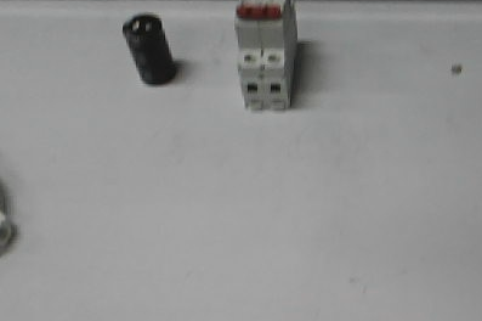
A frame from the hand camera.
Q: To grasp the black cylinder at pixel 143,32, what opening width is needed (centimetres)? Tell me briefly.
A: The black cylinder at pixel 143,32 is roughly 2.7 cm across.
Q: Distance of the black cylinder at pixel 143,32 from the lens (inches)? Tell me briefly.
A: The estimated depth of the black cylinder at pixel 143,32 from the camera is 18.0 in.
